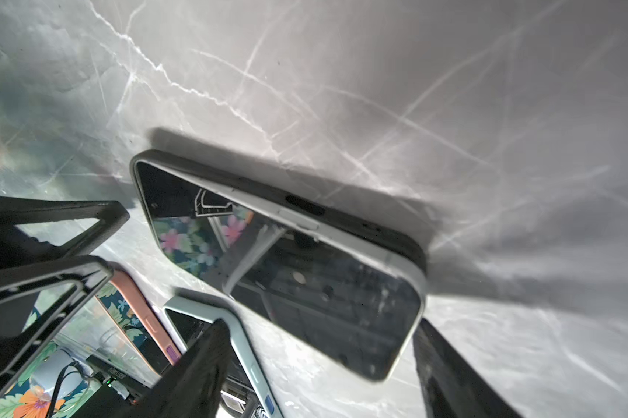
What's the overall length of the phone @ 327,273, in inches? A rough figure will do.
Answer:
I'd put the phone @ 327,273 at 6 inches.
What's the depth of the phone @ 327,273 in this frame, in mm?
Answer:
Estimated at 101 millimeters.
